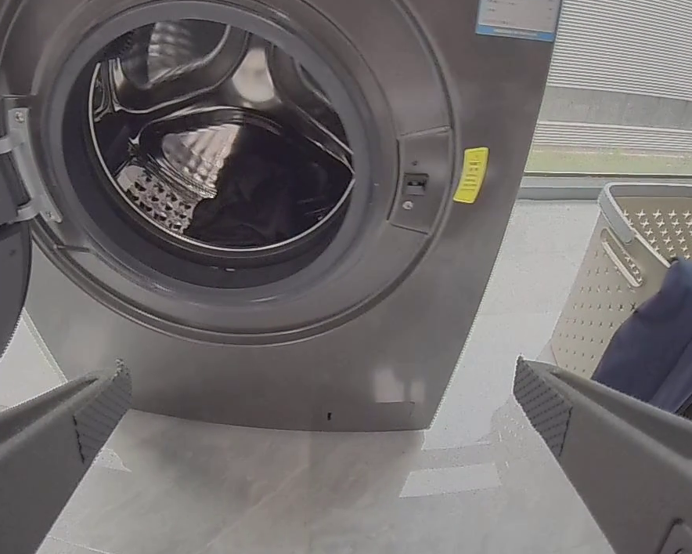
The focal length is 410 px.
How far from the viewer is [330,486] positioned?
60.5cm

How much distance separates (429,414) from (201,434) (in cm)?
35.6

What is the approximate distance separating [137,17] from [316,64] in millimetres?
145

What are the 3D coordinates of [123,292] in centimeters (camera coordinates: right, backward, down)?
(-26.2, -45.2, 2.9)

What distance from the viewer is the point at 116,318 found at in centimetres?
47.2

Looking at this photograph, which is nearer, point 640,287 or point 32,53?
point 32,53

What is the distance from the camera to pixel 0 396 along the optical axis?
612mm

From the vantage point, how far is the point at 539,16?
0.247 metres

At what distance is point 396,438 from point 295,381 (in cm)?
22.9

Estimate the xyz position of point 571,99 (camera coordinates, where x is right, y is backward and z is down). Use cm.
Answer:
(71.5, -109.4, -51.1)

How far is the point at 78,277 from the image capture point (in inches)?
17.02

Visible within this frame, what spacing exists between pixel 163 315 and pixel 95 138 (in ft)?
0.737

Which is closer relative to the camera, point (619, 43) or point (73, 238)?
point (73, 238)

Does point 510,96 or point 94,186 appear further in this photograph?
point 94,186

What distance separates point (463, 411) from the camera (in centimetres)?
71.0

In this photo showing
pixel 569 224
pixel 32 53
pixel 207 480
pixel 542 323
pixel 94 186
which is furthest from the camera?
pixel 569 224

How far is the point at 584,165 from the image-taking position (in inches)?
49.59

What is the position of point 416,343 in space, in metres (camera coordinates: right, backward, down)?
(0.083, -0.497, 0.081)

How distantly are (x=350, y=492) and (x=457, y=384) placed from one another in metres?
0.272

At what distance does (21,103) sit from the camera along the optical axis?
0.287 metres

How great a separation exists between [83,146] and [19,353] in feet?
1.851

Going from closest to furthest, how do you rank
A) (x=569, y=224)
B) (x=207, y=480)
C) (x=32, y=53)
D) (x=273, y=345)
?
1. (x=32, y=53)
2. (x=273, y=345)
3. (x=207, y=480)
4. (x=569, y=224)

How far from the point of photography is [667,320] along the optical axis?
452 mm
